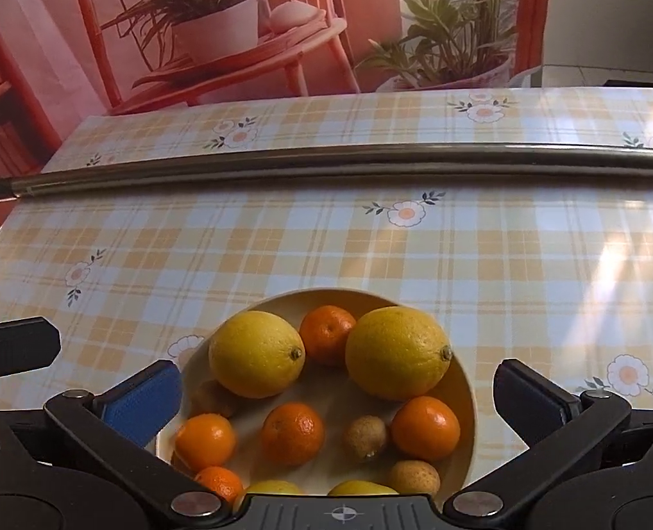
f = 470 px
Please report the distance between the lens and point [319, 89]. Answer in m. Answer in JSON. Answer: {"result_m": 0.828}
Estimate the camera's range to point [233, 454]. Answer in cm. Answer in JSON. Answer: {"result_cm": 28.6}
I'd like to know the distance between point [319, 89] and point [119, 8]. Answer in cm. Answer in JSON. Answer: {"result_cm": 38.4}
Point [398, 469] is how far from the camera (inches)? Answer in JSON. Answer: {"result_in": 9.5}
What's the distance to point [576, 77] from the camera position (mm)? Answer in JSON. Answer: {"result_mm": 1252}
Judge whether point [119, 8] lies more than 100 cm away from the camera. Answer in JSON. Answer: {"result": false}
